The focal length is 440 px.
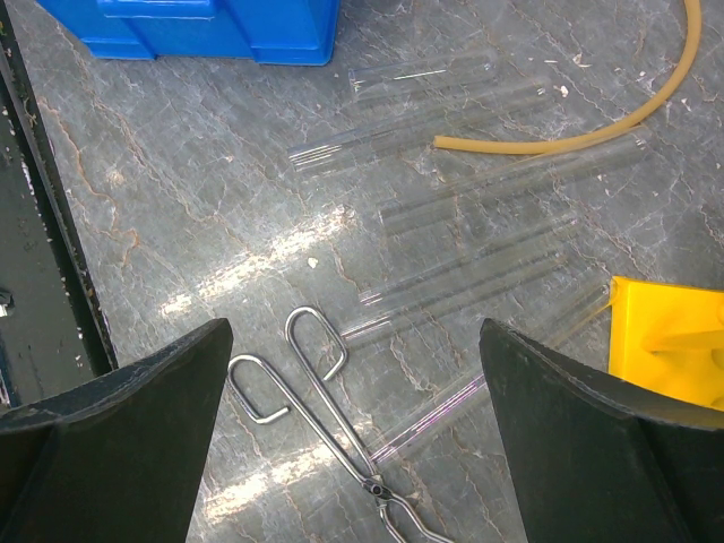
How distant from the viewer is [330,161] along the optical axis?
12.00 inches

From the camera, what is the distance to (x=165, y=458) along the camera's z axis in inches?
3.95

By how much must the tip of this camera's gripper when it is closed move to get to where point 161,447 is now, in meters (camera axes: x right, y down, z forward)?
(-0.043, 0.018, -0.051)

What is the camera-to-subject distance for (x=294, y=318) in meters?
0.29

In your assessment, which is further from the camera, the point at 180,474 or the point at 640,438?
the point at 180,474

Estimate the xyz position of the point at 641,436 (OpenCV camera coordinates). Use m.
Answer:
(0.042, 0.024, 0.065)

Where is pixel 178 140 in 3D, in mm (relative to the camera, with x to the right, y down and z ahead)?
(-133, -96, 321)

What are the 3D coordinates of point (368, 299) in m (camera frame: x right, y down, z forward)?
(0.005, 0.017, 0.286)

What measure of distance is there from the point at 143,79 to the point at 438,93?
222 mm

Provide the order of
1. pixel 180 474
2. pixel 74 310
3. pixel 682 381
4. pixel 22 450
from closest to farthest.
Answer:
1. pixel 22 450
2. pixel 180 474
3. pixel 682 381
4. pixel 74 310

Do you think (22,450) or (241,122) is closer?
(22,450)

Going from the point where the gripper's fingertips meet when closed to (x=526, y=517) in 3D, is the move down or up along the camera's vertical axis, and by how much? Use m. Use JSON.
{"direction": "down", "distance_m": 0.042}

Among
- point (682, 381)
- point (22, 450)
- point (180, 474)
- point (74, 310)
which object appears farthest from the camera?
point (74, 310)

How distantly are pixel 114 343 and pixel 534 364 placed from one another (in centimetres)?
28.9

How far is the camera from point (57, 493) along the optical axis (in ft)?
0.21

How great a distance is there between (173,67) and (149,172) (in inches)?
3.32

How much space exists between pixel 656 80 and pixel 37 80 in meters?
0.45

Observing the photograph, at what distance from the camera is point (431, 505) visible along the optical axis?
26.2 centimetres

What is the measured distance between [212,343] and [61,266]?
0.25 meters

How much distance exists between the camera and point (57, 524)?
67 millimetres

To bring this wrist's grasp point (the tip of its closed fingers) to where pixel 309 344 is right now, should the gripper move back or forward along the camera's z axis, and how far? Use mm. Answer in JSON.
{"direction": "forward", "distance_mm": 137}

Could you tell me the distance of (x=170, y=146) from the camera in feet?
1.05

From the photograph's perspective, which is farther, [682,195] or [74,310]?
[74,310]

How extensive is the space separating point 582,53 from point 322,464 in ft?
1.05

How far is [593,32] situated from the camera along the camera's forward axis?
0.980 ft

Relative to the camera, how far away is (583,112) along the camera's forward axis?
0.29 metres

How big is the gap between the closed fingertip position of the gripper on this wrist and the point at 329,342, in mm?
139
